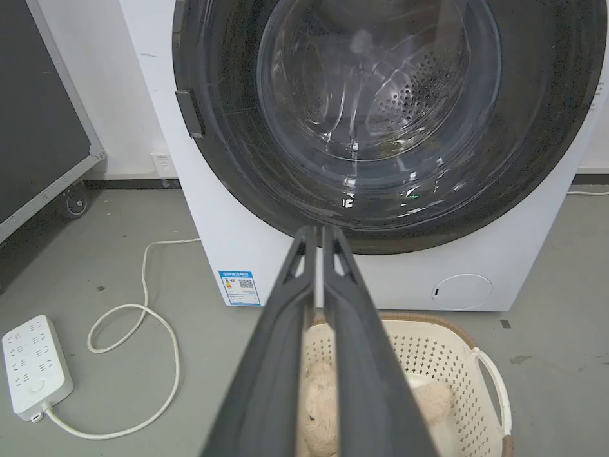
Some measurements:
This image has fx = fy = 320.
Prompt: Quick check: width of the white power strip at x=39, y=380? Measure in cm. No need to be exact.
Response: 11

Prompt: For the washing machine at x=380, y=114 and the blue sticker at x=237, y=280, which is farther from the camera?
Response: blue sticker

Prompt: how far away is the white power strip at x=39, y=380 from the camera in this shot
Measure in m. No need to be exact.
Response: 0.57

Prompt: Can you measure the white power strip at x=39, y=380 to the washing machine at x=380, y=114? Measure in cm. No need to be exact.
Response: 79

